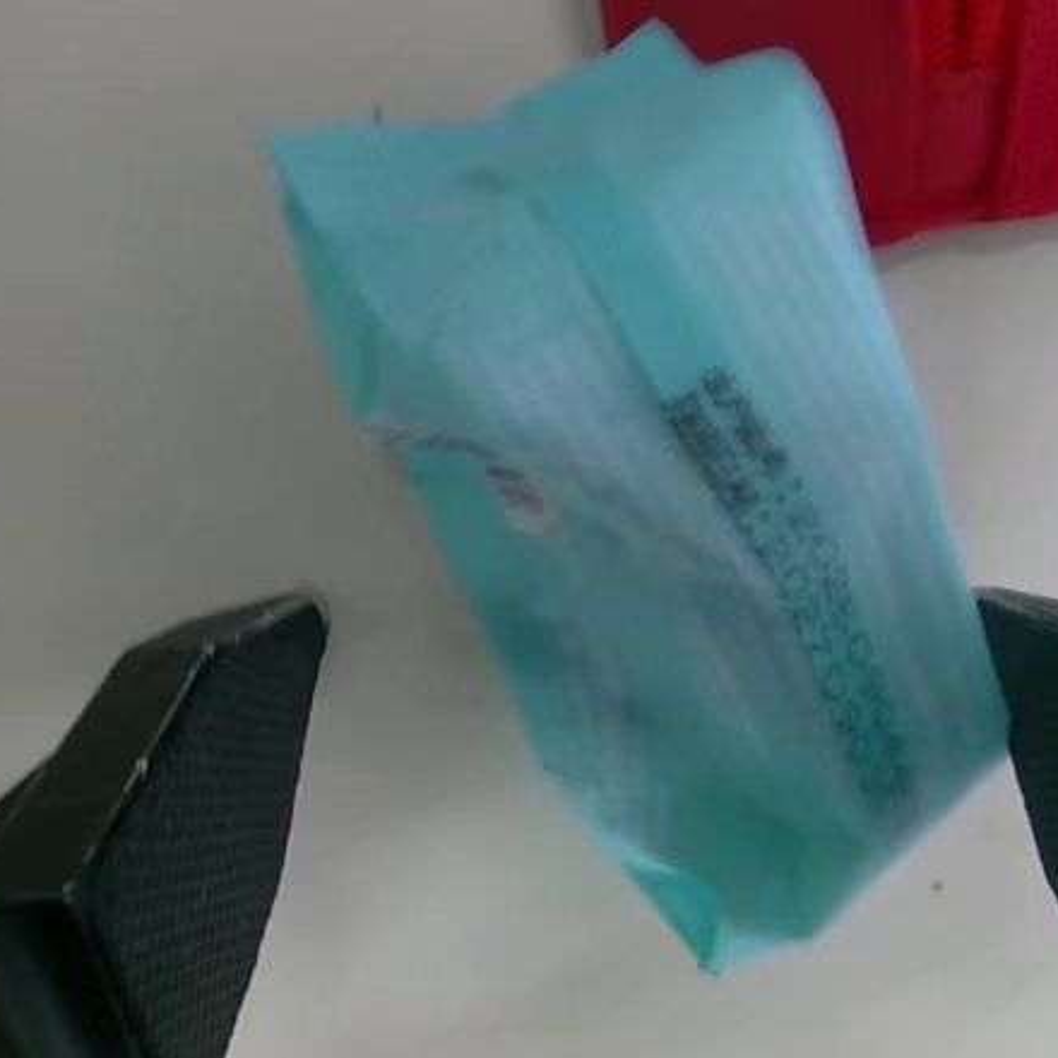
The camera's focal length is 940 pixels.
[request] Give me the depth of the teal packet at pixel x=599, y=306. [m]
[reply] 0.078 m.
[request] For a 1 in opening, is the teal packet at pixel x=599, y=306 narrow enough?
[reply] No.
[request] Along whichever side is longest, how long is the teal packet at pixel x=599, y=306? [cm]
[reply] 8.9 cm.
